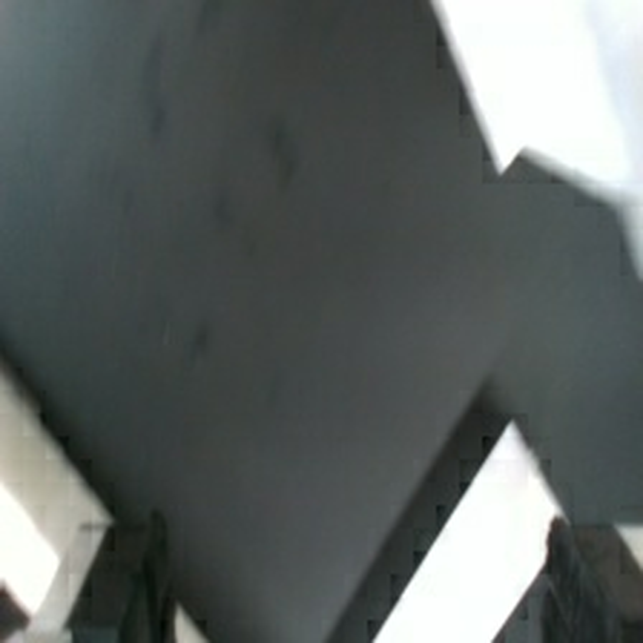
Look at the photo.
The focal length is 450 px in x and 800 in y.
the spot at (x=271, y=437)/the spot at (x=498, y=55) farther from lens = the spot at (x=271, y=437)
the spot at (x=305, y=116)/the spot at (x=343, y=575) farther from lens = the spot at (x=343, y=575)
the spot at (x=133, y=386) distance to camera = 21.3 centimeters
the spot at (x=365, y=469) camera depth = 22.2 centimeters
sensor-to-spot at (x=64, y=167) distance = 19.4 centimeters
